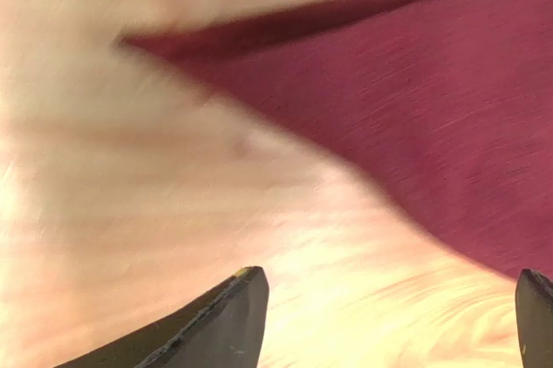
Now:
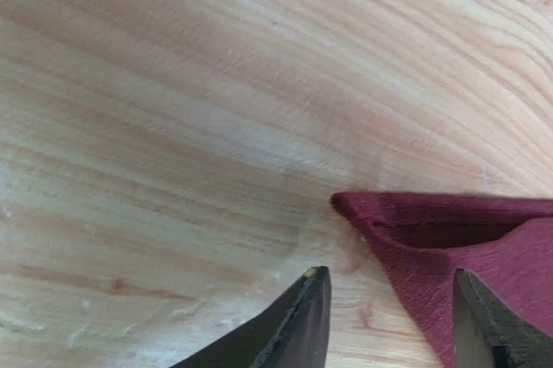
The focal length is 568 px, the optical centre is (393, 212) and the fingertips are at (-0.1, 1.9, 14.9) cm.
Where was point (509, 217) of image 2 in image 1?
[382, 9]
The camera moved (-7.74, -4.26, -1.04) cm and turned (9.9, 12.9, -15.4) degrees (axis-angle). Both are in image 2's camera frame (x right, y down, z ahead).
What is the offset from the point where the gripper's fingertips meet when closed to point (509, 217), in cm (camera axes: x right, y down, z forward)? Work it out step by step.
Match in image 1: (382, 9)
Lens distortion: small
Without the rotation = (382, 9) rotated by (-9.9, -12.9, 15.4) degrees = (297, 98)
Shift in x = 297 - 509 = -212 px
Pixels from centre = 297 - 393 = -96 px
Depth = (focal length × move right - pixels from centre × move ahead) / shift = (568 × (-7.74) - (-96) × (-1.04)) / (-212) = (-4396.32 - 99.84) / (-212) = -4496.16 / (-212) = 21.2 cm
Right of the camera = (x - centre x) × depth / focal length = (509 - 393) × 21.2 / 568 = 4.3 cm
Down from the camera = (y - centre y) × depth / focal length = (217 - 212) × 21.2 / 568 = 0.2 cm
Offset = (right, down, depth) - fingertips = (4.3, 0.2, 21.2) - (-0.1, 1.9, 14.9) = (4.4, -1.7, 6.3) cm
Would the fingertips close on that exact spot? no
